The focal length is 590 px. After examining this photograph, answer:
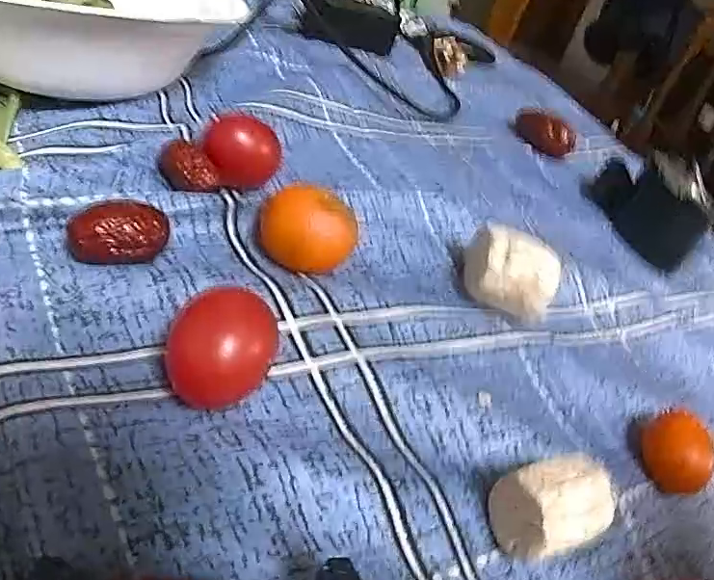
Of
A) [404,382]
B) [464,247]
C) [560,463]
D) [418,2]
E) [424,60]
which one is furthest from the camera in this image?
[418,2]

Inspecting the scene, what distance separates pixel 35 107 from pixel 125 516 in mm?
196

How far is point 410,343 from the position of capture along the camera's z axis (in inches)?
7.78

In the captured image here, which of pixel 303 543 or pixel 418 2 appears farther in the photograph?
pixel 418 2

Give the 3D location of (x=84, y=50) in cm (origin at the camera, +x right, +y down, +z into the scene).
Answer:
(-9.9, -10.0, 20.5)

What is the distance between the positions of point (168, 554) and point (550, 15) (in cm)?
503.8

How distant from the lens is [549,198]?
34.2 centimetres

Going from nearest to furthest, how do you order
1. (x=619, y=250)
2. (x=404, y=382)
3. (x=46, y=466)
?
(x=46, y=466), (x=404, y=382), (x=619, y=250)

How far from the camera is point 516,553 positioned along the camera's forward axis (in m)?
0.15

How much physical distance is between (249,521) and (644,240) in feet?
1.02

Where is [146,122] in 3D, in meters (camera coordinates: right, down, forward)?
(-0.086, -0.076, 0.240)

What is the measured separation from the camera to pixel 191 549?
119 mm

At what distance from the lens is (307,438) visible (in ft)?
0.51

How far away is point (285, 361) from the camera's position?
171 mm

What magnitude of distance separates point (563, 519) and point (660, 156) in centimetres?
28.9

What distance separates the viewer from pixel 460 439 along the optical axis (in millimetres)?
176

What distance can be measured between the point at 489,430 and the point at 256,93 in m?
0.20

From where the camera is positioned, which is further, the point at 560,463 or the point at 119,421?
the point at 560,463

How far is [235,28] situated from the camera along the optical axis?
0.37 m

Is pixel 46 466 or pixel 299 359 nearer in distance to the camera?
pixel 46 466

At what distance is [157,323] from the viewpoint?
0.538 ft

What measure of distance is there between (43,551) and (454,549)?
0.343 ft

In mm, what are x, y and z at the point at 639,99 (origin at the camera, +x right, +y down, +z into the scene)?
(1615, -1107, 2934)
